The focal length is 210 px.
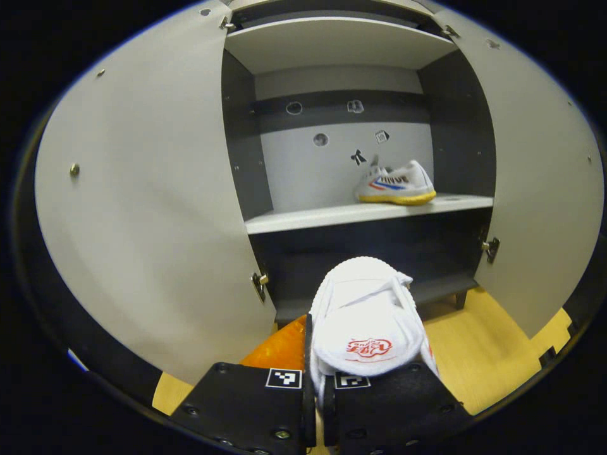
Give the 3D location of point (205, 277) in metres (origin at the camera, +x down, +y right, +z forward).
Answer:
(0.058, -0.102, 0.187)

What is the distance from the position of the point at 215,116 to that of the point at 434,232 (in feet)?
1.955

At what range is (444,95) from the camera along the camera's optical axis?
0.290 metres

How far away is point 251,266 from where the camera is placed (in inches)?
12.10

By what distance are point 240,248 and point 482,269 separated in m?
0.453

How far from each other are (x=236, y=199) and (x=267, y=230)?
0.071m

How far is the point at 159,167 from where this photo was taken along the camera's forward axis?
0.437 ft

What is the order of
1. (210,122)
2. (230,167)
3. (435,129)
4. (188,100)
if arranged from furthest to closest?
(435,129) → (230,167) → (210,122) → (188,100)

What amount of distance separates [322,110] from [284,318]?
0.547m

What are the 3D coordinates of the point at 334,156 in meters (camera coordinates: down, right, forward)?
(-0.208, 0.076, 0.485)

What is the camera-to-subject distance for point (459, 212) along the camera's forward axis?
1.188 feet

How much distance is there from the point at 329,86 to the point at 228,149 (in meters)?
0.352

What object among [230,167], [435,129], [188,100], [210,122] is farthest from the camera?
[435,129]

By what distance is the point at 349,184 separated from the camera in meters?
0.514

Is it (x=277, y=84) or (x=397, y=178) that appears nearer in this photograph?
(x=397, y=178)

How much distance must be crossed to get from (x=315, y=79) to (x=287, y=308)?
2.044ft

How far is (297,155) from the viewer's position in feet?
1.600

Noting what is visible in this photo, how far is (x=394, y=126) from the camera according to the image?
0.439 meters

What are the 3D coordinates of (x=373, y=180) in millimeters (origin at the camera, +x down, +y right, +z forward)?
(-98, 125, 342)

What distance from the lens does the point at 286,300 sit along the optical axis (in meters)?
0.391

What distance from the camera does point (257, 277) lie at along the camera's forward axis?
1.033 ft

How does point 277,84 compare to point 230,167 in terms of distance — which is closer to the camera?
point 230,167

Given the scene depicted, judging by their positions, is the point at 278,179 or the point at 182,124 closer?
the point at 182,124
